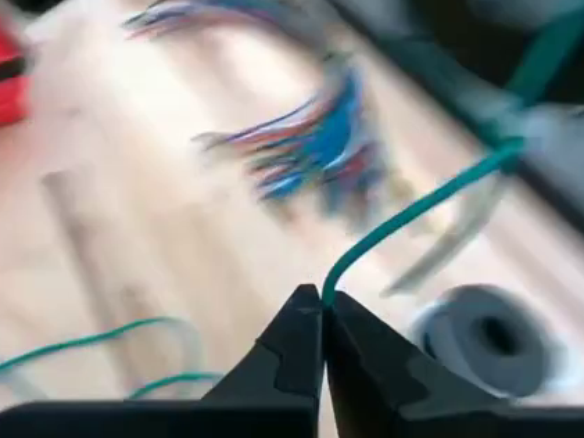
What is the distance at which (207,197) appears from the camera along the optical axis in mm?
310

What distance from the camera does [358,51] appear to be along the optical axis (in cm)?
49.7

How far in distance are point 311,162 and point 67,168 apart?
0.171 m

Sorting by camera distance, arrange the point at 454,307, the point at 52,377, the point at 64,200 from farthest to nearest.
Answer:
1. the point at 64,200
2. the point at 454,307
3. the point at 52,377

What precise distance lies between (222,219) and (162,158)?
6.8 cm

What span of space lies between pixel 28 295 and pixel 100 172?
9.9cm

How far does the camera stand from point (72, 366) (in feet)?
0.711

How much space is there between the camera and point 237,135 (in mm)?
359

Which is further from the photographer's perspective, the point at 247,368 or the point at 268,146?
the point at 268,146

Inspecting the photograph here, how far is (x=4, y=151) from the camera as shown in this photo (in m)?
0.294

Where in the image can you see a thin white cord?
[455,240]

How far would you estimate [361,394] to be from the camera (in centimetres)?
7.1

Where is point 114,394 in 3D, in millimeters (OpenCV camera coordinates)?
(-86, 85, 213)

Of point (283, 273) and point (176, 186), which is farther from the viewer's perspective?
point (176, 186)

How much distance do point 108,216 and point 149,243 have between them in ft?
0.106

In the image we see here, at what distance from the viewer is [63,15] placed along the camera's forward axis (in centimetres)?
41.3

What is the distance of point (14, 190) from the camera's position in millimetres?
275

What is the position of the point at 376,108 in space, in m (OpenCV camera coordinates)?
(0.080, -0.105, 0.431)
